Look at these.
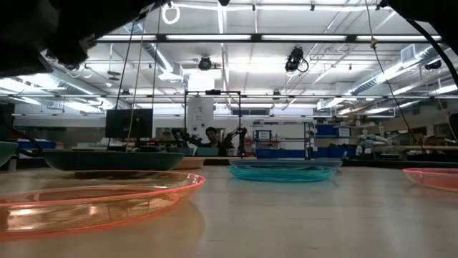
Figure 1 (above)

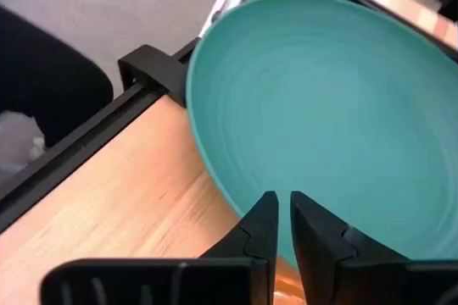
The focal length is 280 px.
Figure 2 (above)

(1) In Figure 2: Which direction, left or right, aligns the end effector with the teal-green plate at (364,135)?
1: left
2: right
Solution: 2
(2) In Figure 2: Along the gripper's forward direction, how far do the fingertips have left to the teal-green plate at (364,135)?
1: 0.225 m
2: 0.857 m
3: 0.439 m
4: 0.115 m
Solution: 4
